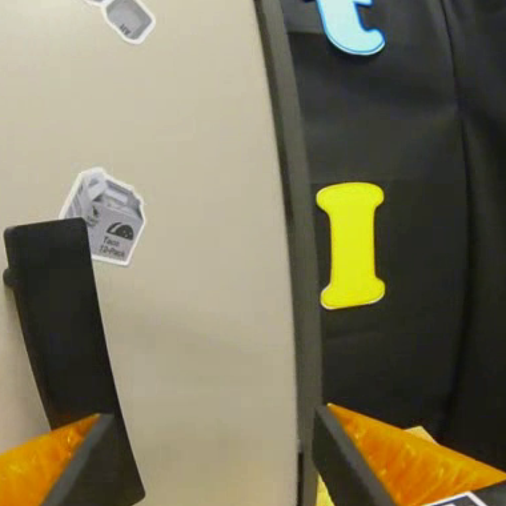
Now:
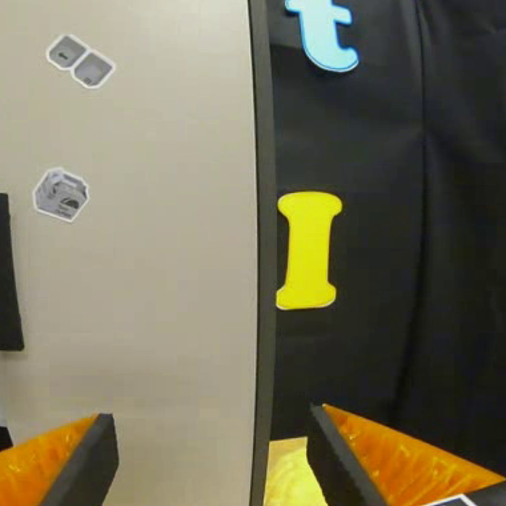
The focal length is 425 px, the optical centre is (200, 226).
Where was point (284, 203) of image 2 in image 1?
[322, 196]
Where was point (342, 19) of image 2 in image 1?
[362, 0]
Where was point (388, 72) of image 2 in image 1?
[415, 51]
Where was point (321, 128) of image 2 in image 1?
[354, 115]
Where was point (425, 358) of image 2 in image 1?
[479, 350]
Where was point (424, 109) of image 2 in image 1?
[457, 88]
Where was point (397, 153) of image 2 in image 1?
[435, 136]
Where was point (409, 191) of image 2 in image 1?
[451, 175]
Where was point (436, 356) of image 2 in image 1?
[490, 346]
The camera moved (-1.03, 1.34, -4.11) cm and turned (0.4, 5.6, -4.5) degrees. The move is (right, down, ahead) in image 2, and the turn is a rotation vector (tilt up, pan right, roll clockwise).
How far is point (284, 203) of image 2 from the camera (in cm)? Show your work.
Match in image 1: (322, 196)
Lens distortion: small
With the camera's turn undone = (322, 196) rotated by (-0.4, -5.6, 4.5) degrees = (280, 207)
Disparity in x = 280 - 284 = -4 px, too small to triangulate
Depth by eye ≈ 100.6 cm
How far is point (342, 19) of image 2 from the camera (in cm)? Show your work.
Match in image 1: (362, 0)
Lens distortion: too large to triangulate
Depth by eye ≈ 99.2 cm
